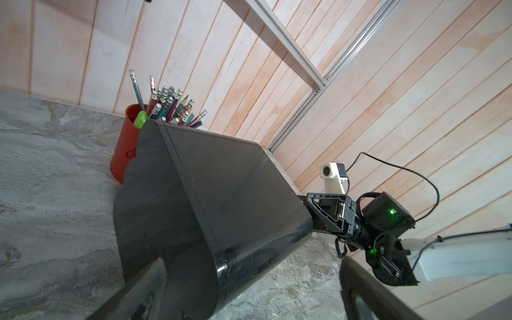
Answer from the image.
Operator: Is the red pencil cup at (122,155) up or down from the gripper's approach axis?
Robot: Down.
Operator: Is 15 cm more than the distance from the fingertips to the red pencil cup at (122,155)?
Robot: No.
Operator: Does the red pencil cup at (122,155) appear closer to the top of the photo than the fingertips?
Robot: Yes.
